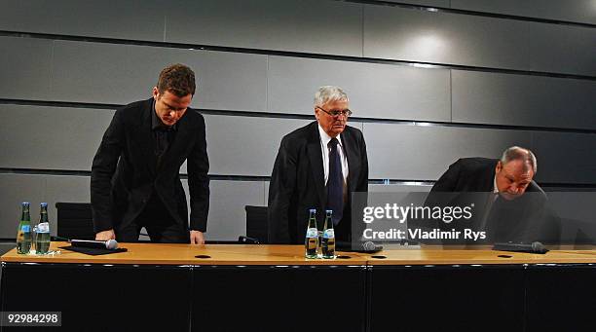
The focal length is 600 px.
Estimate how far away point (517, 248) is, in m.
2.881
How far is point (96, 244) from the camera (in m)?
2.406
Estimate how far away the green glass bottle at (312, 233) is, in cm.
243.2
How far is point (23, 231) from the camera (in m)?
2.203
